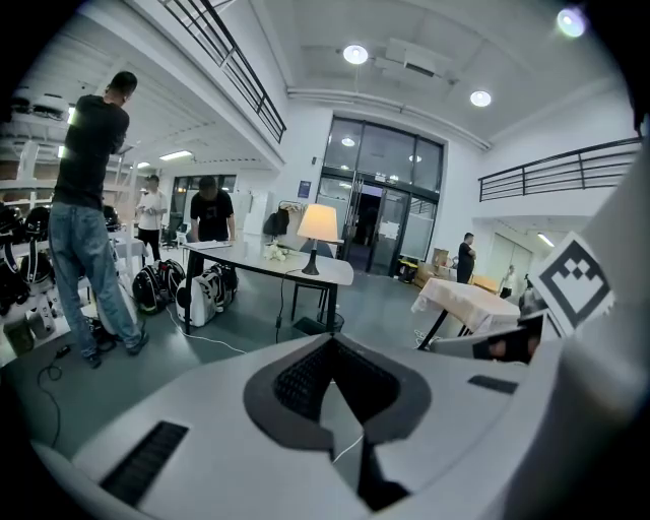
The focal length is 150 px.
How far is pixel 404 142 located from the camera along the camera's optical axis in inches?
142.74

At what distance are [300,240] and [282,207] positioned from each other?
0.90 meters

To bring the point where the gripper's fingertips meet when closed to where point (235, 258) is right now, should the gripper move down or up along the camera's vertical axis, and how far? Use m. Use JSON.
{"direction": "up", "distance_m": 0.067}

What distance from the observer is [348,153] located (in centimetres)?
374.2

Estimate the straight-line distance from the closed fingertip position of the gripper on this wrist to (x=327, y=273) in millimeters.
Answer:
772

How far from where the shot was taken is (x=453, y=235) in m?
3.62

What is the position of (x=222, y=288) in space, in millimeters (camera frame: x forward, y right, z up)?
(1357, -1047, -284)

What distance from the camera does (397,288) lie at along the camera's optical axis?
3301 mm

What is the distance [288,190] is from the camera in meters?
3.73

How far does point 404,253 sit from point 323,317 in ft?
11.61

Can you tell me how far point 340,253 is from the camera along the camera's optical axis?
3.88 metres

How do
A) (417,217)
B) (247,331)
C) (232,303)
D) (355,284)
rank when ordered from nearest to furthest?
(247,331), (232,303), (355,284), (417,217)

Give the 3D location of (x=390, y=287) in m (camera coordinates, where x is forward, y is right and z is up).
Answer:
(3.282, 1.407, -0.612)

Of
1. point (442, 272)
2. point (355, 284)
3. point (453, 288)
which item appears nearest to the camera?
point (453, 288)

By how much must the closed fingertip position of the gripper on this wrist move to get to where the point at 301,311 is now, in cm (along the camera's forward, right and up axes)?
(162.1, -31.7, -53.8)

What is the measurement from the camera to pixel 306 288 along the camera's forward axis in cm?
239.6

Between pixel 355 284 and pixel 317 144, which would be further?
pixel 317 144

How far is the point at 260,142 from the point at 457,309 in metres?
3.81

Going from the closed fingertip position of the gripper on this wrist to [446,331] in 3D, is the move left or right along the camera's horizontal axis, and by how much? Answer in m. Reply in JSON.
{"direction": "right", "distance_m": 1.607}

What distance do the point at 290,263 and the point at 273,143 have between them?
3275 millimetres

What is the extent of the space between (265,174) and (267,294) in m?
3.40

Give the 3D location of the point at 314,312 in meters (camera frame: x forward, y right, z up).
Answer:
(1.770, -0.158, -0.614)

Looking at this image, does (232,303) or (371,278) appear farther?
(371,278)

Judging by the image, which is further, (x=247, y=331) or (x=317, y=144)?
(x=317, y=144)

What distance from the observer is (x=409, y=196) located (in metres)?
3.82

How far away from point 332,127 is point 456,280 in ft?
18.24

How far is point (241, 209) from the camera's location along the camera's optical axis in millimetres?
3487
